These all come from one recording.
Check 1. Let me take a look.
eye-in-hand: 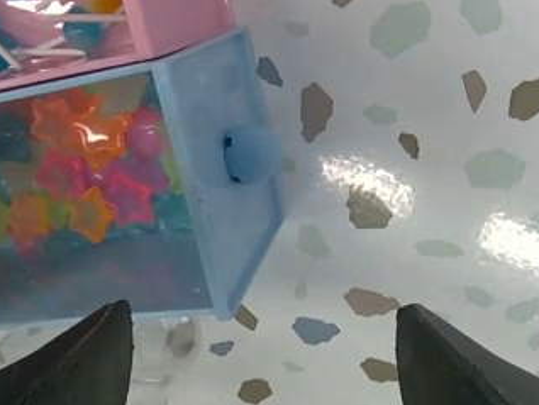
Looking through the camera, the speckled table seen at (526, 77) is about 22.1 centimetres away.
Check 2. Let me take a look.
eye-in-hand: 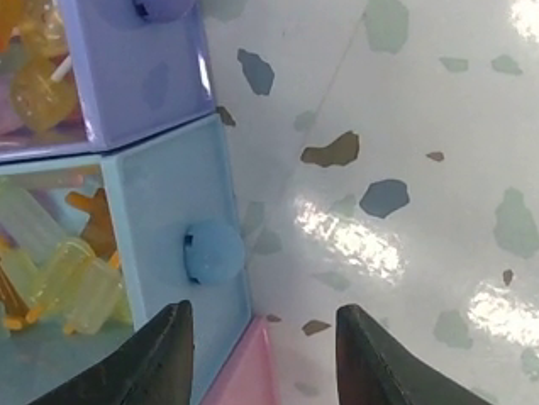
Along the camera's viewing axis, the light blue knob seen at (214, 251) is 18.7 centimetres out.
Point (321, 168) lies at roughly 21.6 centimetres from the camera.
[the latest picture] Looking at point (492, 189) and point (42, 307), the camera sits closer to point (492, 189).
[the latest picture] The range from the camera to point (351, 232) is 21.9 centimetres.
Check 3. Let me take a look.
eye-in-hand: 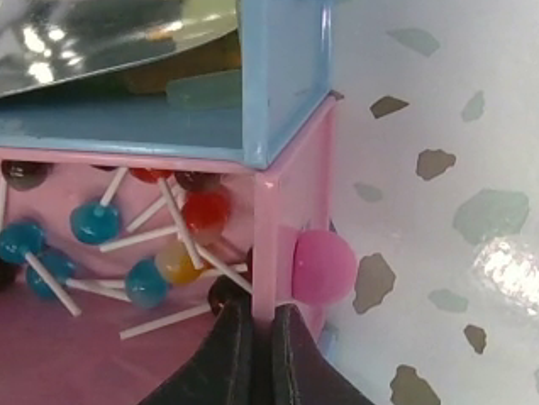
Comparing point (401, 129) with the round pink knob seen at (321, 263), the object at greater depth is point (401, 129).
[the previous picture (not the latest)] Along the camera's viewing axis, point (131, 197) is 15.5 centimetres out.
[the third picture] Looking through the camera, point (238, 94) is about 15.0 centimetres away.
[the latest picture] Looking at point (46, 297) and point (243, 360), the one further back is point (46, 297).
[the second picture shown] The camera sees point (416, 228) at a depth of 21.4 centimetres.
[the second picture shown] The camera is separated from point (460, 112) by 20.1 centimetres.
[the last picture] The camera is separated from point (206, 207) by 19.4 centimetres.
